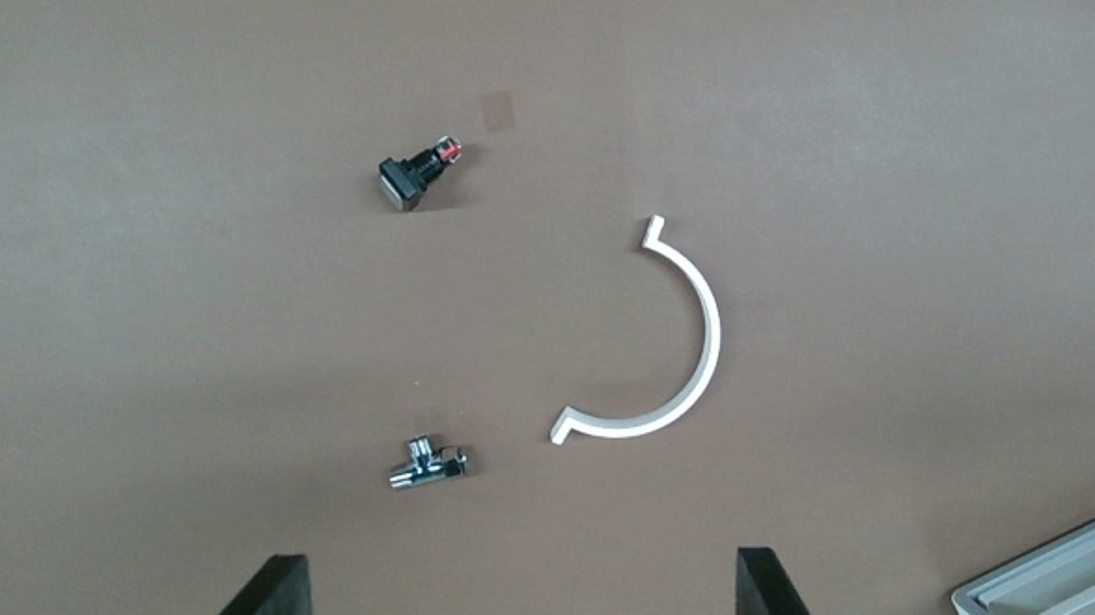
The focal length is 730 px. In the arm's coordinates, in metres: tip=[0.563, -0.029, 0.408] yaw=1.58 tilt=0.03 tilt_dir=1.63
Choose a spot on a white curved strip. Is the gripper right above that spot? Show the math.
White curved strip: pixel (610, 427)
Going straight down, the gripper lands at: (547, 328)
Gap right in the image ≈ 0.047 m
Gap up in the image ≈ -0.077 m
Image right, in the arm's axes = (cos(yaw), sin(yaw)) = (cos(1.58), sin(1.58)) = (-0.009, 1.000)
Image up, in the arm's axes = (-sin(yaw), cos(yaw)) = (-1.000, -0.009)
Move = gap right × image right + gap up × image up = 0.047 × (-0.009, 1.000) + (-0.077) × (-1.000, -0.009) = (0.077, 0.048) m
New position = tip + move = (0.563, -0.029) + (0.077, 0.048) = (0.640, 0.019) m
Distance to move = √(0.077² + 0.048²) = 0.091 m
Lined up (within 0.02 m)? 0.091 ≥ 0.02, so no
